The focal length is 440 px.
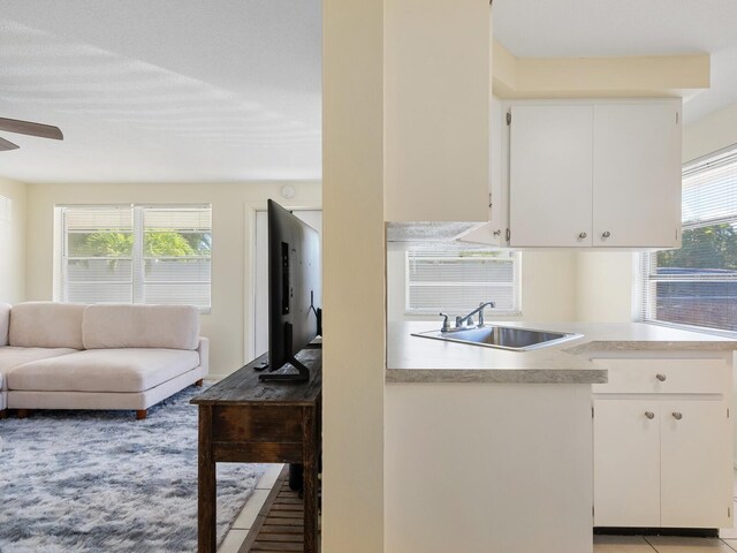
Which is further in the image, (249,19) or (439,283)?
(439,283)

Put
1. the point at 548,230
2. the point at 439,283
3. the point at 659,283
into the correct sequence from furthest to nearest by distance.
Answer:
1. the point at 439,283
2. the point at 659,283
3. the point at 548,230

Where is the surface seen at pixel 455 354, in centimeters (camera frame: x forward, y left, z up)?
(171, -34, -30)

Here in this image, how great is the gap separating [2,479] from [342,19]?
123 inches

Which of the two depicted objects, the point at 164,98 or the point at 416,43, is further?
the point at 164,98

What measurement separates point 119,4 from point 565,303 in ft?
14.5

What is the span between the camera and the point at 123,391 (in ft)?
11.8

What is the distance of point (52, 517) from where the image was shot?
7.10ft

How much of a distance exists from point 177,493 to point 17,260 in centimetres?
431

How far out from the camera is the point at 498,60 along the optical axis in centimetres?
215

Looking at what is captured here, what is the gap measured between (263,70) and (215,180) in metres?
2.82

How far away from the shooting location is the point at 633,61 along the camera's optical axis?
7.32 ft

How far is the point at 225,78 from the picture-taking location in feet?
8.14

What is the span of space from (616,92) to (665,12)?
46 centimetres

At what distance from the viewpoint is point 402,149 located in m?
1.42

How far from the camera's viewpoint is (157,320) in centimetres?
446

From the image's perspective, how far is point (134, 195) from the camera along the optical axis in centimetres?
512

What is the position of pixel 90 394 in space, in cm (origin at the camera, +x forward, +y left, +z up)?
(362, 230, -98)

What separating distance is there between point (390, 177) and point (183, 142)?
282 centimetres

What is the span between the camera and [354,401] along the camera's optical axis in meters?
1.37

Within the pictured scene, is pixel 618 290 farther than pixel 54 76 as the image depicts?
Yes

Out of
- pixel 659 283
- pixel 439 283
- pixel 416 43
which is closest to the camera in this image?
pixel 416 43

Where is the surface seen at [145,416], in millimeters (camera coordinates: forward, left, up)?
(3633, 1855, -1165)
